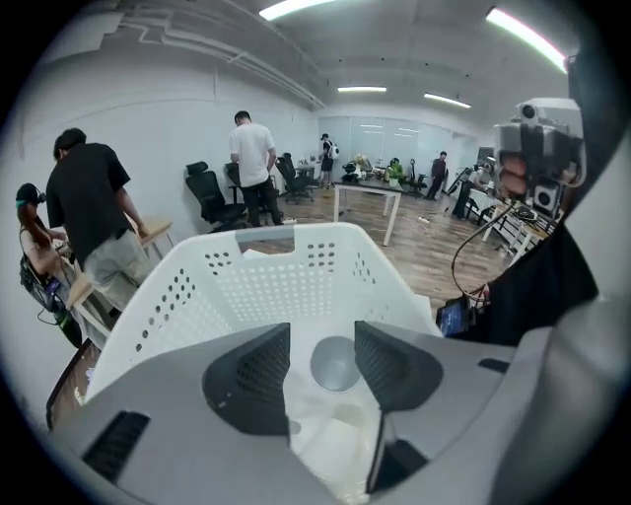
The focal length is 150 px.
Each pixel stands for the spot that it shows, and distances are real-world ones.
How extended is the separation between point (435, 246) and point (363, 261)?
2510 millimetres

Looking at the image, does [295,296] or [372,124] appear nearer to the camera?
[295,296]

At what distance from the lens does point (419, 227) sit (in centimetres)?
242.5

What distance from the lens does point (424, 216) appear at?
111.81 inches

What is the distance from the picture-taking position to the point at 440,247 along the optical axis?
1.957 metres

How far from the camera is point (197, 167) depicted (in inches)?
60.18

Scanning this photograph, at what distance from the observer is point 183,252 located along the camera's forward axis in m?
0.161

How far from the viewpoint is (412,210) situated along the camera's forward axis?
120.78 inches

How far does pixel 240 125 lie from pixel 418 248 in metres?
2.759

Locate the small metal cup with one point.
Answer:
[335,363]

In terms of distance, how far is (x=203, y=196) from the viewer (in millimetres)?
1657

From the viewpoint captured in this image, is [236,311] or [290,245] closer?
[236,311]

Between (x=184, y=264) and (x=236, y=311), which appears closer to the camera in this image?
(x=184, y=264)

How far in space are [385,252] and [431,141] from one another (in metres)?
4.376

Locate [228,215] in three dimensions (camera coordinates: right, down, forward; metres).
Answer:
(-1.172, -0.461, 1.728)

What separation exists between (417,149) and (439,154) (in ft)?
2.307

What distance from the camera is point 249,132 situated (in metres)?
1.252

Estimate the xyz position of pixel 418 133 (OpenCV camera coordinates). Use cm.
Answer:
(298.1, -351.6, 325.0)
